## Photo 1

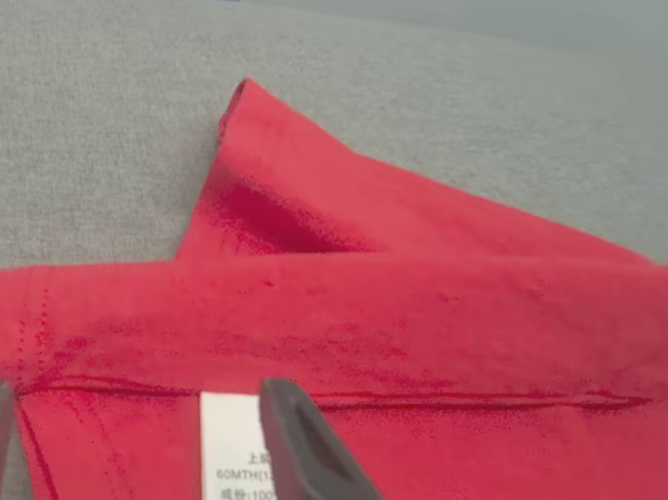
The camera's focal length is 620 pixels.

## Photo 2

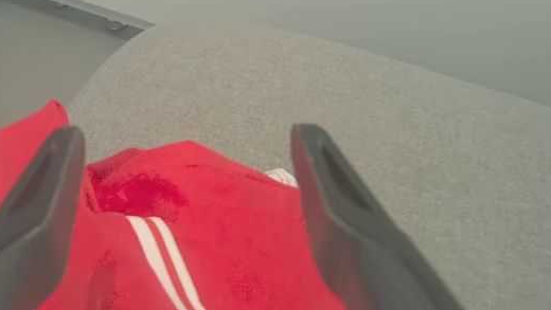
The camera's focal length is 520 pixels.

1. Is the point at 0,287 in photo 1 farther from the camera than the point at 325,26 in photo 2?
no
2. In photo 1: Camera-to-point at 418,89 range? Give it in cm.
32.7
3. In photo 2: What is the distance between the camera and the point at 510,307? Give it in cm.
30.0
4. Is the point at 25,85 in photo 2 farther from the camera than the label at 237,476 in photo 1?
yes
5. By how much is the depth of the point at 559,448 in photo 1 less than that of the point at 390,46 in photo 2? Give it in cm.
51.5
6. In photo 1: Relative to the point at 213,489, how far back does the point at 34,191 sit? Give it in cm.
5.1
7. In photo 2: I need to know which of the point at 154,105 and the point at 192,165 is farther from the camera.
point at 154,105
